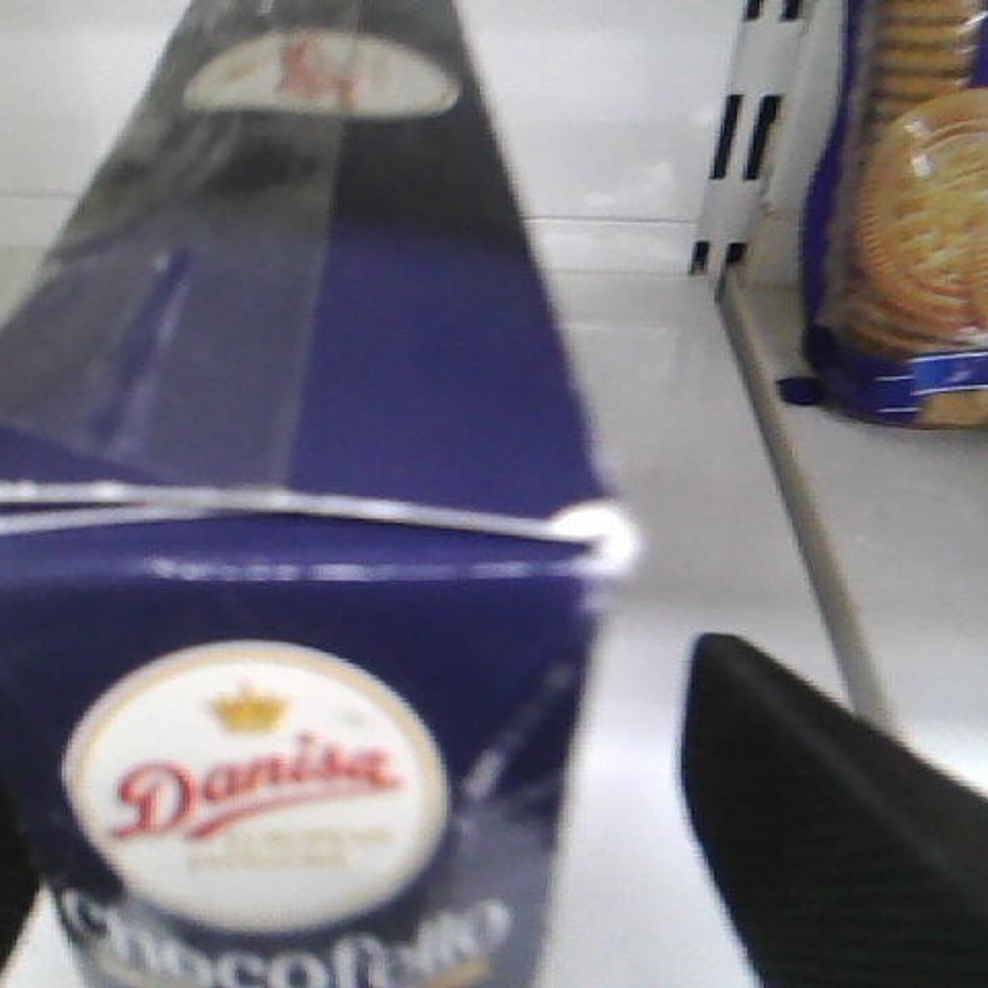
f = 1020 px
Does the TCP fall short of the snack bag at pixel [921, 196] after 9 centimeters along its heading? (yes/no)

Yes.

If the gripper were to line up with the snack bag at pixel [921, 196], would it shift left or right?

Right, that's it.

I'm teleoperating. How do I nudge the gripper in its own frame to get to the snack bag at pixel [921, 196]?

It's 13.1 centimeters right, 4.2 centimeters up and 14.8 centimeters forward in the gripper's frame.

